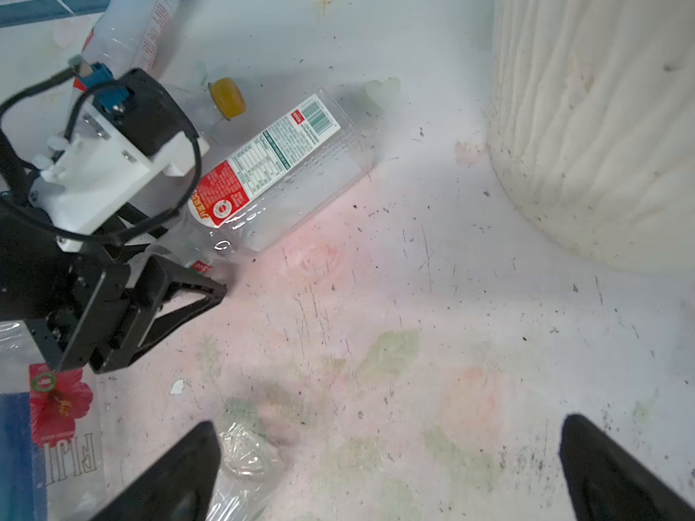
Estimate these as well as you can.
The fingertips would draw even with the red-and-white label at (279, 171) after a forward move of 7 inches.
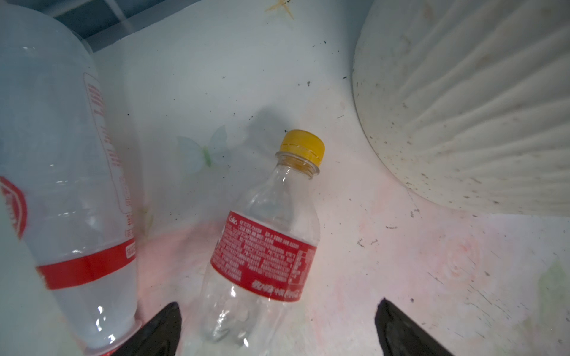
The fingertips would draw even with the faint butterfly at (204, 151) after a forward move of 4 inches.
